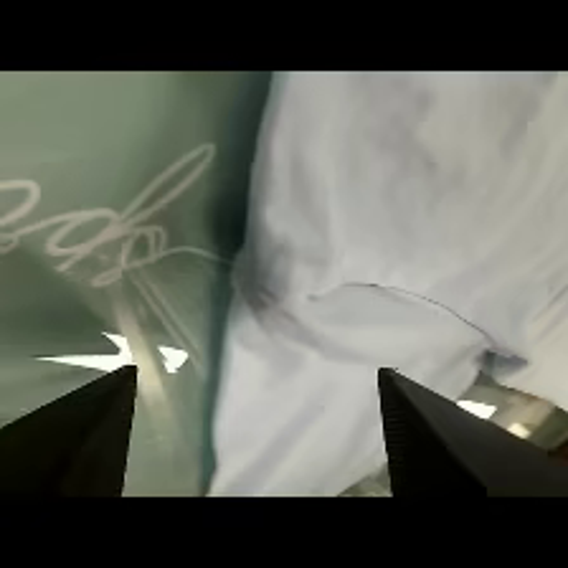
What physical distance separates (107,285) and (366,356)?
14.2cm

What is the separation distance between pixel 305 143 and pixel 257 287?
0.167ft

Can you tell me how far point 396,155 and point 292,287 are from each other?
56 millimetres

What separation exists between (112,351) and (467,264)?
6.67 inches

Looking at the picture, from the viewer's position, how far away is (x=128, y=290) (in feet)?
0.554

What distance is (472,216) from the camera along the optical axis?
25.4 centimetres

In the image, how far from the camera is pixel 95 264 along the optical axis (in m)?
0.157

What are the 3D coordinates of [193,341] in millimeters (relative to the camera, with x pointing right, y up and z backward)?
(-23, -15, -198)

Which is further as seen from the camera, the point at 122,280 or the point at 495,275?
the point at 495,275

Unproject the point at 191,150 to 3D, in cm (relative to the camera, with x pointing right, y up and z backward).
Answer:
(-1.8, 3.6, -15.4)

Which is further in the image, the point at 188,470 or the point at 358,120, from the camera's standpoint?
the point at 188,470

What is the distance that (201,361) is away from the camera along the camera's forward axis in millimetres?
207

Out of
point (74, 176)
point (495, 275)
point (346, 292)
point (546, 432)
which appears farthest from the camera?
point (546, 432)

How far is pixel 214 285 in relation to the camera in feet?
0.617

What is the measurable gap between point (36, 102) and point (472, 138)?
156 mm

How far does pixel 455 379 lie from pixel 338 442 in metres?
0.088

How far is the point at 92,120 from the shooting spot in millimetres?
134

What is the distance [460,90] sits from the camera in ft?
0.654

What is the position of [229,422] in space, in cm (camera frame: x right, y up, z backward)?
(-1.4, -5.1, -24.0)

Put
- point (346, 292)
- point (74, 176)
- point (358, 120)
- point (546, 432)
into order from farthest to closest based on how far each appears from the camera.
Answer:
point (546, 432)
point (346, 292)
point (358, 120)
point (74, 176)

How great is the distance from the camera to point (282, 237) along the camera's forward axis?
191 millimetres

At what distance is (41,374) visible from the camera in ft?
0.554

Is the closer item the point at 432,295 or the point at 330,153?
the point at 330,153
